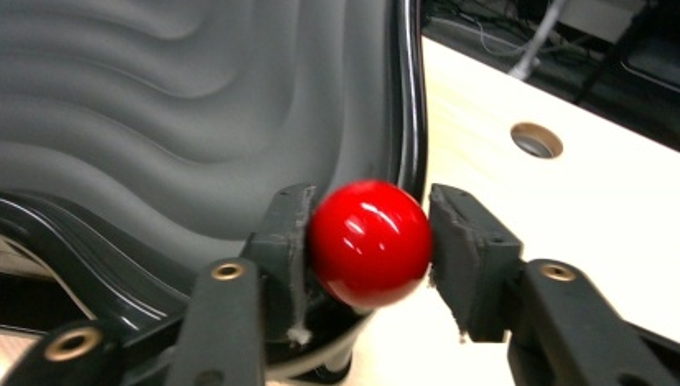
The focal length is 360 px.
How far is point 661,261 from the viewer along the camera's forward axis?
26.6cm

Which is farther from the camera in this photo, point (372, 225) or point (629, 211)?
point (629, 211)

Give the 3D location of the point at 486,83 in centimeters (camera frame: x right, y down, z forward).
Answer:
(15.9, -11.9, 38.6)

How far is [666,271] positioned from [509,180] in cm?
12.3

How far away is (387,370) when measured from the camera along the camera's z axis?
0.661ft

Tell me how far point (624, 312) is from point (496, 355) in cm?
10.1

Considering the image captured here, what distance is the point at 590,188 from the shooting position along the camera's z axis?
0.998 feet

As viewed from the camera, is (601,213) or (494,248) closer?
(494,248)

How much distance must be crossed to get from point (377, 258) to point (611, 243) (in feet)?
0.898

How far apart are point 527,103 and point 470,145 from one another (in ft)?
0.347

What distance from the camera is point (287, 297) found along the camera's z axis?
0.075 metres

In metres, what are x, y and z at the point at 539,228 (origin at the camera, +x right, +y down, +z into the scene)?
(0.152, 0.027, 0.273)

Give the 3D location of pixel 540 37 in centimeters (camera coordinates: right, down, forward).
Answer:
(79.3, -61.5, 140.2)

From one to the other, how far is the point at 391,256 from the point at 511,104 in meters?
0.344

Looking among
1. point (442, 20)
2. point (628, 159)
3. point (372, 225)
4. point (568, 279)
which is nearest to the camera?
point (568, 279)

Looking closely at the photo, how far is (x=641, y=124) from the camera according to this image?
139.8 centimetres

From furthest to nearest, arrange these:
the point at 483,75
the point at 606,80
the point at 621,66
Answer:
the point at 606,80 → the point at 621,66 → the point at 483,75

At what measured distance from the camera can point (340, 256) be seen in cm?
8.5

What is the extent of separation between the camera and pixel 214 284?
65 mm

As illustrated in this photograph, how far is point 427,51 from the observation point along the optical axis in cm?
41.3

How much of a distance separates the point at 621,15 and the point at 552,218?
140.2 centimetres

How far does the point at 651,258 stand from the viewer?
267mm
